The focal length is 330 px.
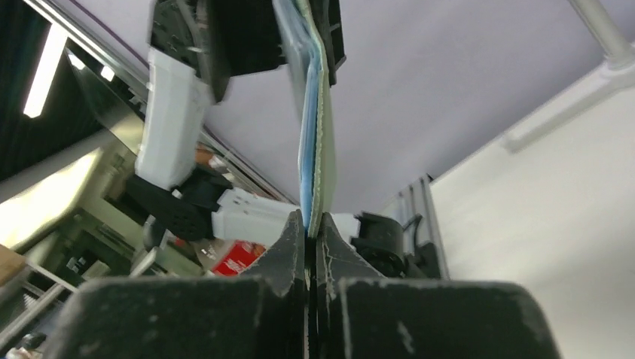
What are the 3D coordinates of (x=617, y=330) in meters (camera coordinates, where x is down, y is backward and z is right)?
(0.130, -0.282, 0.260)

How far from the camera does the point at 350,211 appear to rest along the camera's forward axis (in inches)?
32.06

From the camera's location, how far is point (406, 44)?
59.1 cm

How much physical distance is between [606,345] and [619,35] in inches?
15.57

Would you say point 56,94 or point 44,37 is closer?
point 44,37

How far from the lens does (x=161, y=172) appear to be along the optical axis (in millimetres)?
408

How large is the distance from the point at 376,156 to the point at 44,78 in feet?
11.261

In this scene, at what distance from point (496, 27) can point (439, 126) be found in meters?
0.195

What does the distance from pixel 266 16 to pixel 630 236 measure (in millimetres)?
396

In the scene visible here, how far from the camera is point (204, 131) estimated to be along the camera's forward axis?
0.740 meters

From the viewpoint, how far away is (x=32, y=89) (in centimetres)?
282.8

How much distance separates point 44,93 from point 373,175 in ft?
11.632

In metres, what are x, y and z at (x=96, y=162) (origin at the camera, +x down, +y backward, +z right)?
(-0.246, -4.576, -3.148)

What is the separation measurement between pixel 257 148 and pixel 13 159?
393.0 centimetres

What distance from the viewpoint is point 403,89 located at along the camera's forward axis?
636 millimetres

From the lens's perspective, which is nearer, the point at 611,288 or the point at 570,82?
the point at 611,288

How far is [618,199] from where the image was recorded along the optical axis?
35.5 cm

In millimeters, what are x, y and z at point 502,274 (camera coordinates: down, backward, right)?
(119, -405, 231)

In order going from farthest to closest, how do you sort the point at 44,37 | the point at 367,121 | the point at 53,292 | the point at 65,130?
the point at 65,130
the point at 53,292
the point at 44,37
the point at 367,121

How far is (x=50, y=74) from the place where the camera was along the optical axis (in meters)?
2.882

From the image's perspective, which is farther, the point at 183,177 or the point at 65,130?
the point at 65,130

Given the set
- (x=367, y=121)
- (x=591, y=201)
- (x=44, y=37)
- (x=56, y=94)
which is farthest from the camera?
(x=56, y=94)

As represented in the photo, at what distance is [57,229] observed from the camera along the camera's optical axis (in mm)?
4442
